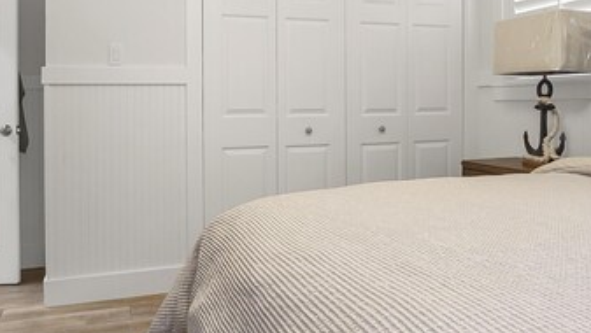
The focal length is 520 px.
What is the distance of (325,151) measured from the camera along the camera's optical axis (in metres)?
3.25

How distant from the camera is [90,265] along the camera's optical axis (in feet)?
9.26

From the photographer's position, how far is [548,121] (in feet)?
9.63

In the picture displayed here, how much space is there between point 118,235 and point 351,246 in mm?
2169

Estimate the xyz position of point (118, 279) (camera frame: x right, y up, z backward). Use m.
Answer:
(-0.95, -0.60, -2.86)

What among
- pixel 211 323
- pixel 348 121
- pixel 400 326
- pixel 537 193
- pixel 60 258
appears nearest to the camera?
pixel 400 326

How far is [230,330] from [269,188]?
216 centimetres

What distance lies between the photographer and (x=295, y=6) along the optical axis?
3073 millimetres

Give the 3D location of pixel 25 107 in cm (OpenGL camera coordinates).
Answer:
(-172, 38, -327)

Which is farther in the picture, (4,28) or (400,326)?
(4,28)

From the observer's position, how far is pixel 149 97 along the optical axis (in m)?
2.83

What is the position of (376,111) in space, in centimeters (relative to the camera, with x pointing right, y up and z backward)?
(52, 36, -334)

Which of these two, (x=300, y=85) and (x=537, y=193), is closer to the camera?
(x=537, y=193)

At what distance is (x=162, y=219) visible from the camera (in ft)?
9.63

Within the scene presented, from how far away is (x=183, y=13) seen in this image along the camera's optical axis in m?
2.84

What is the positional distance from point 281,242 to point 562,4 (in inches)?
101

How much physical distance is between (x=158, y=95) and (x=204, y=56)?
0.34m

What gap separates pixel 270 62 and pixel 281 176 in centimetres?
69

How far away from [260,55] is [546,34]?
152 centimetres

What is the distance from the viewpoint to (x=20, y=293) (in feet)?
9.58

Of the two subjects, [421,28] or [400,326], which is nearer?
[400,326]

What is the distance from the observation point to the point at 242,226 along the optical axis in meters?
1.28

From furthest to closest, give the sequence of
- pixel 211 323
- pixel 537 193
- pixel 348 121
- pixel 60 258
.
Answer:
1. pixel 348 121
2. pixel 60 258
3. pixel 537 193
4. pixel 211 323
